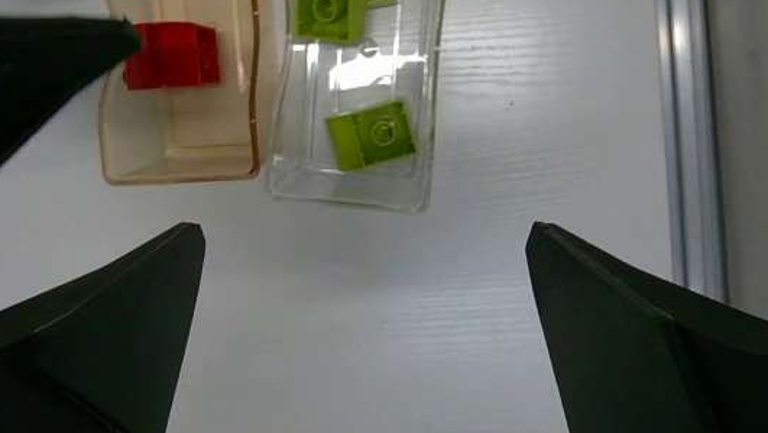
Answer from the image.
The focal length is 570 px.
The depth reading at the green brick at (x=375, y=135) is 31.4 centimetres.
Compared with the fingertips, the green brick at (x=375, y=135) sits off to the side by 0.4 centimetres right.
